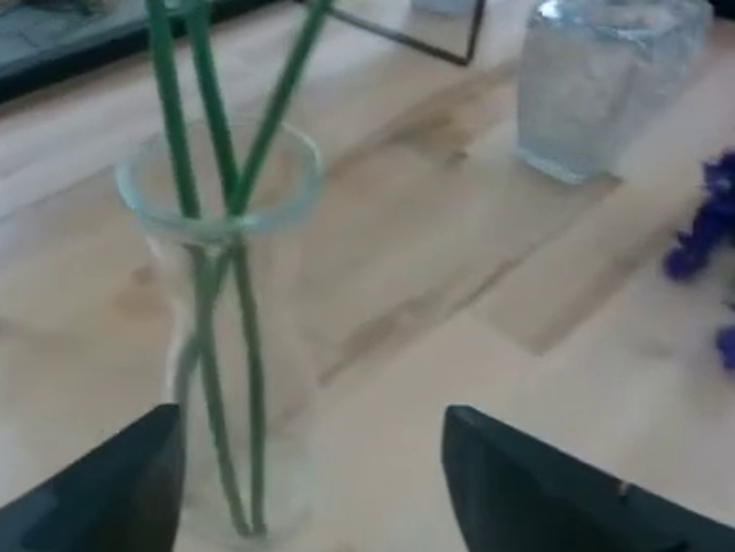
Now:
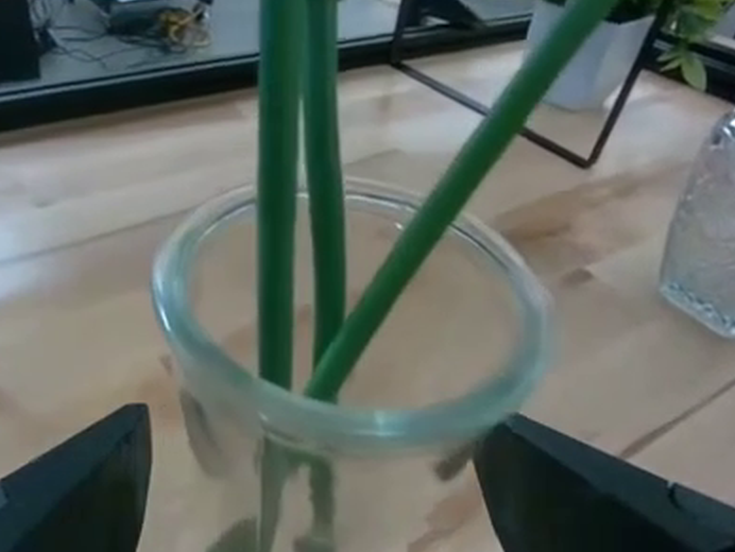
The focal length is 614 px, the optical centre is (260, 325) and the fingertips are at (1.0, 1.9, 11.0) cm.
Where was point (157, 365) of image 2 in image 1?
[132, 280]
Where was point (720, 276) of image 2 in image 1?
[557, 136]
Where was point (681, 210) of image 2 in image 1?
[521, 88]
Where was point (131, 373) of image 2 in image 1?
[112, 290]
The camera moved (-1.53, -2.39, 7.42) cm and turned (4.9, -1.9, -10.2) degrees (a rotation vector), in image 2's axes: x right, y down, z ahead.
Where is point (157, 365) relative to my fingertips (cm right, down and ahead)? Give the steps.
Match in image 1: (132, 280)
Lens distortion: small
Corrected for the turn = (132, 280) rotated by (-4.9, 1.9, 10.2) degrees = (159, 313)
Shift in y = 313 - 365 = -52 px
Pixels from centre = 313 - 325 = -12 px
Depth = (focal length × move down - pixels from centre × move ahead) / shift = (614 × (-2.39) - (-12) × 7.42) / (-52) = (-1467.46 - (-89.04)) / (-52) = -1378.42 / (-52) = 26.5 cm
Right of the camera = (x - centre x) × depth / focal length = (157 - 260) × 26.5 / 614 = -4.4 cm
Down from the camera = (y - centre y) × depth / focal length = (365 - 325) × 26.5 / 614 = 1.7 cm
Offset = (right, down, depth) - fingertips = (-4.4, 1.7, 26.5) - (1.0, 1.9, 11.0) = (-5.4, -0.2, 15.5) cm
Is that point where the fingertips would close? no
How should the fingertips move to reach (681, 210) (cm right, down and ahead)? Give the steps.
Match in image 1: (521, 88)
Lens distortion: small
Corrected for the turn = (521, 88) rotated by (-4.9, 1.9, 10.2) degrees = (571, 194)
Shift in x = 571 - 681 = -110 px
Pixels from centre = 571 - 260 = 311 px
Depth = (focal length × move right - pixels from centre × move ahead) / shift = (614 × (-1.53) - 311 × 7.42) / (-110) = (-939.42 - 2307.62) / (-110) = -3247.04 / (-110) = 29.5 cm
Right of the camera ≈ 20.5 cm
Down from the camera ≈ -5.6 cm
Offset = (right, down, depth) - fingertips = (20.5, -5.6, 29.5) - (1.0, 1.9, 11.0) = (19.5, -7.5, 18.5) cm
Is that point where the fingertips would close? no
